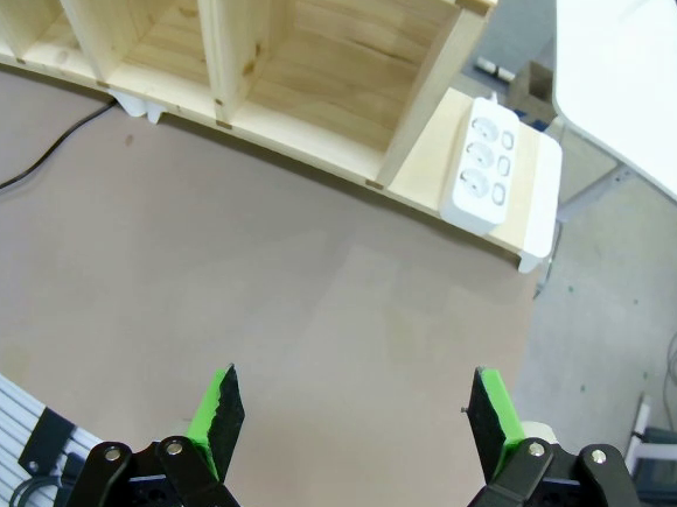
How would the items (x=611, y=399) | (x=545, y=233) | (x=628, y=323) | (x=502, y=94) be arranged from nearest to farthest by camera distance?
1. (x=545, y=233)
2. (x=611, y=399)
3. (x=628, y=323)
4. (x=502, y=94)

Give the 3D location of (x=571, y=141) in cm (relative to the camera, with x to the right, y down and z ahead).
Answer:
(115.1, -55.8, 182.1)

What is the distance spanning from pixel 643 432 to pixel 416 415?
1.679 metres

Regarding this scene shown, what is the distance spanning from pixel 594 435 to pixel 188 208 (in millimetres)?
1730

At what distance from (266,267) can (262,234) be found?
4.1 cm

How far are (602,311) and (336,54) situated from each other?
5.362 ft

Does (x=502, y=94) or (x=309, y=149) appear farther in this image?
(x=502, y=94)

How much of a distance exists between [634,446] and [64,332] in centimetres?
201.4

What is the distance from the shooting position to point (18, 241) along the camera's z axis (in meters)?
0.448

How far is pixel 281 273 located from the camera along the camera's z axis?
496mm

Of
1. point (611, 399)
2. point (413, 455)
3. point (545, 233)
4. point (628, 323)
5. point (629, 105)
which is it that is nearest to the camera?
point (413, 455)

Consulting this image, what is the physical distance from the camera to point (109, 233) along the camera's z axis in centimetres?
47.5

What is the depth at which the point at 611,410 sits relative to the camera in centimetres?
144.3

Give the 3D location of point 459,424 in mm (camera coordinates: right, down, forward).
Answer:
(148, 210, 474)

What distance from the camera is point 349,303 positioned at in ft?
1.635

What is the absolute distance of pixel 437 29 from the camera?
1.466 ft

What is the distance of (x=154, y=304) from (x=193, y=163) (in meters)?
0.188

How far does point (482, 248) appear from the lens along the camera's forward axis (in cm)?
54.8

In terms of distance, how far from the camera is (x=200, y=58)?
0.488 meters

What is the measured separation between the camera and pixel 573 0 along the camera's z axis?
2.690 ft

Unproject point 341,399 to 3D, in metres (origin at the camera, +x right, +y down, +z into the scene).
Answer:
(0.003, 0.167, 0.463)

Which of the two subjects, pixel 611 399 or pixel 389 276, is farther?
pixel 611 399

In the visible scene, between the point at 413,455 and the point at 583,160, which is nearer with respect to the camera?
the point at 413,455
